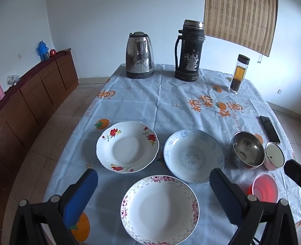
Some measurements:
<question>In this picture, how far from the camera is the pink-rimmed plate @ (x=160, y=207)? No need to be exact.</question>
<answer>27 cm.</answer>
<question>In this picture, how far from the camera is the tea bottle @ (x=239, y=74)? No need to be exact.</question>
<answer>56 cm.</answer>
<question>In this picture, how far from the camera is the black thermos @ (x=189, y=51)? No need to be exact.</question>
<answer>57 cm.</answer>
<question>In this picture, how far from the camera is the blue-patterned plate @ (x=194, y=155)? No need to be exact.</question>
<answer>37 cm.</answer>
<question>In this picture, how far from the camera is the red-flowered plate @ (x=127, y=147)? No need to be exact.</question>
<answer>39 cm.</answer>
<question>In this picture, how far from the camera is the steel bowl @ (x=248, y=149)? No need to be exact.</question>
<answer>34 cm.</answer>
